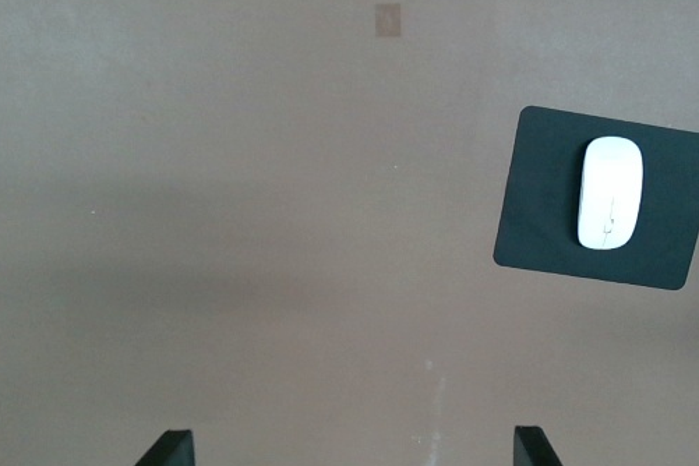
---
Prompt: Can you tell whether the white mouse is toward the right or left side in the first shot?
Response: right

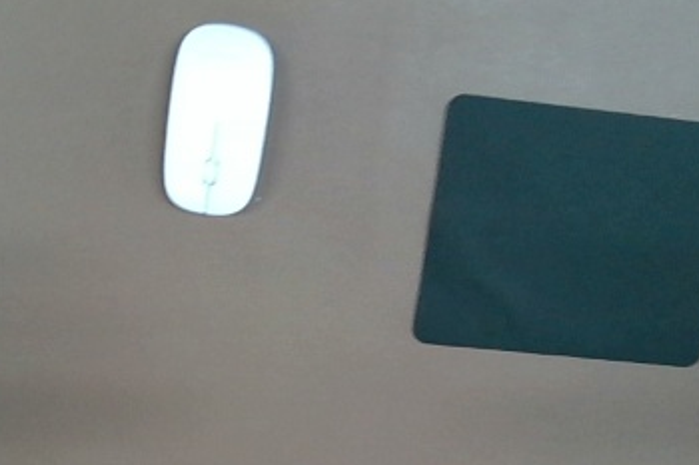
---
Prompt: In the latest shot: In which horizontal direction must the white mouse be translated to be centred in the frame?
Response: right

